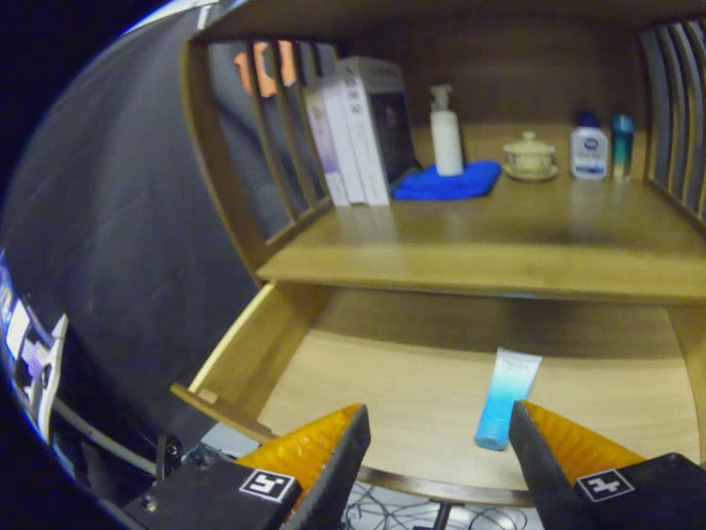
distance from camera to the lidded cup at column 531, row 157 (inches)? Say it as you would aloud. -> Fourteen inches
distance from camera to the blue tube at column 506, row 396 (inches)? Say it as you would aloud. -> Nine inches
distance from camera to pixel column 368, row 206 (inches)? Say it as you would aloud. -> Eighteen inches
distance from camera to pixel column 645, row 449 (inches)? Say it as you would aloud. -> Four inches
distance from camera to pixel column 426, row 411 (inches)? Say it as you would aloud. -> Ten inches
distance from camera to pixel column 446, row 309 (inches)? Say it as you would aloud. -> Fifteen inches
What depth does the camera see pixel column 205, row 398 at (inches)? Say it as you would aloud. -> Ten inches
